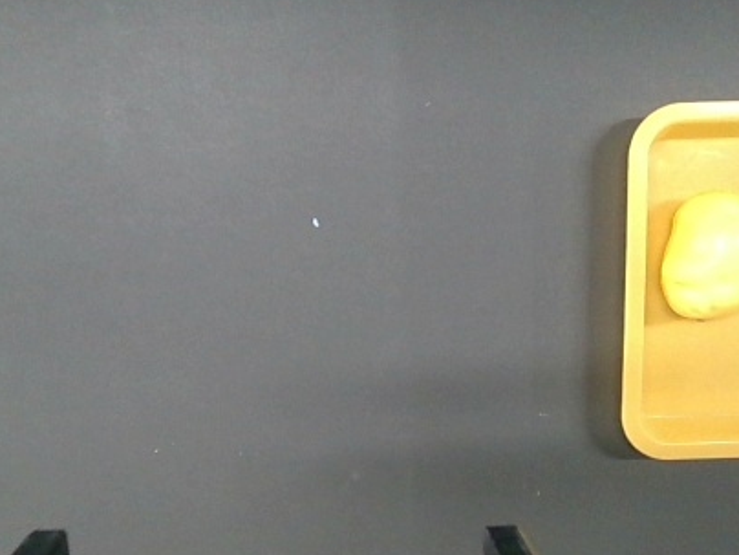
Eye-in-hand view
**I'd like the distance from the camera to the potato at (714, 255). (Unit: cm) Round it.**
51

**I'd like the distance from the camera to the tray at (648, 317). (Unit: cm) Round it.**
56

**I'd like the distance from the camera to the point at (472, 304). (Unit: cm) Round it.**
55

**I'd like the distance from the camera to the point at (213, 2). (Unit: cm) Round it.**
52

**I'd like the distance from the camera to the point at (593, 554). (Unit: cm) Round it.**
58

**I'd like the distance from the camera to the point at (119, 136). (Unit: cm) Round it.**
52

